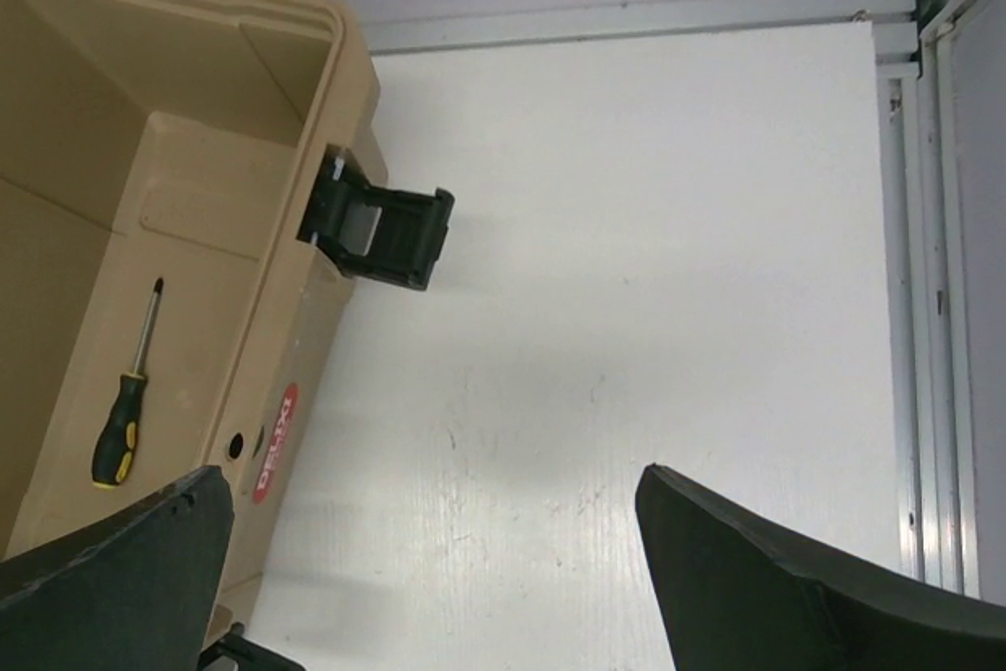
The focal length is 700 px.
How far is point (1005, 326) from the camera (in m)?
0.44
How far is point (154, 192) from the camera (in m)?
0.53
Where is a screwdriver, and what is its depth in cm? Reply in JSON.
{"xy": [114, 454], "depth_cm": 50.2}
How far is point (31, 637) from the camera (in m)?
0.08
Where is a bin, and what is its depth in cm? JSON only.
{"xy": [89, 145], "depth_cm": 48.1}
